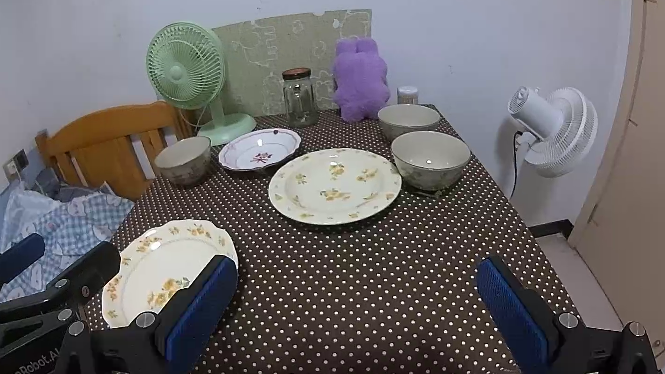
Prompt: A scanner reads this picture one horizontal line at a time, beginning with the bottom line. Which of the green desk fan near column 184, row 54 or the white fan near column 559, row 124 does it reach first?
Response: the white fan

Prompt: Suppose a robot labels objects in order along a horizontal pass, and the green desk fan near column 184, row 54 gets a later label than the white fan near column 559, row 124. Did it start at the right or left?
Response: right

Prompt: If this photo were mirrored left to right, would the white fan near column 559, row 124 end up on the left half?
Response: yes

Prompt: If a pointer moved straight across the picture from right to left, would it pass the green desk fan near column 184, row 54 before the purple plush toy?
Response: no

